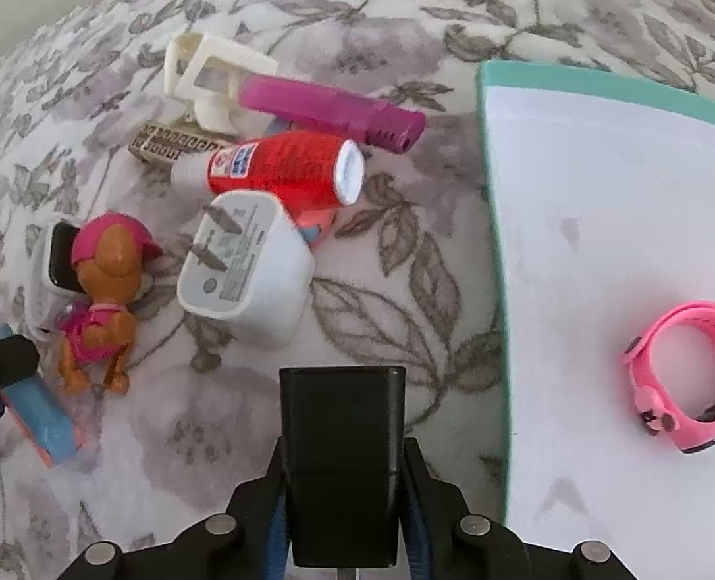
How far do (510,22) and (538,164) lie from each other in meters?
0.117

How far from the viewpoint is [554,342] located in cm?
12.8

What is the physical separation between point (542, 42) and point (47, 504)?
35.4 cm

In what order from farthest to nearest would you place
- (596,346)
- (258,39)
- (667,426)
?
1. (258,39)
2. (596,346)
3. (667,426)

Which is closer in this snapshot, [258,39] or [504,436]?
[504,436]

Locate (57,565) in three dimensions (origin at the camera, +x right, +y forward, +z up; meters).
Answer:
(-0.154, 0.127, -0.134)

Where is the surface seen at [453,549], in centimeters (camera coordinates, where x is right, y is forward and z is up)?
(2.0, 6.8, -5.2)

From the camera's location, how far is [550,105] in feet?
0.506

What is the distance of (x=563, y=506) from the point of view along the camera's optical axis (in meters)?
0.108

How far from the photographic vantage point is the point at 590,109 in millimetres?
150

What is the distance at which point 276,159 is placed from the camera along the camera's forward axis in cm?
12.6

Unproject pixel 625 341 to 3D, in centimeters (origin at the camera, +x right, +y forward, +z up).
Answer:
(9.7, 12.3, -1.5)

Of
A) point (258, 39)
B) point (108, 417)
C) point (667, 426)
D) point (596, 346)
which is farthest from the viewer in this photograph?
point (258, 39)

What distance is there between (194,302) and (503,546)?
103 millimetres

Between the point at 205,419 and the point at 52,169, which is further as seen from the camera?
the point at 52,169

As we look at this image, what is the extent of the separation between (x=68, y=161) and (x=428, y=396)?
0.900 feet

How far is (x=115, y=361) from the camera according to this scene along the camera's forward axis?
15.1 centimetres

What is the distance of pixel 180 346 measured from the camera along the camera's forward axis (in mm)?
155

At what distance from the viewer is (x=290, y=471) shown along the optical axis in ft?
0.288

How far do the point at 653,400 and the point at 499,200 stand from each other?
92 millimetres

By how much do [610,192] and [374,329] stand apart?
0.114 metres

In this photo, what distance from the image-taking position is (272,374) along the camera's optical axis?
0.144 m

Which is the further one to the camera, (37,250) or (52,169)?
(52,169)
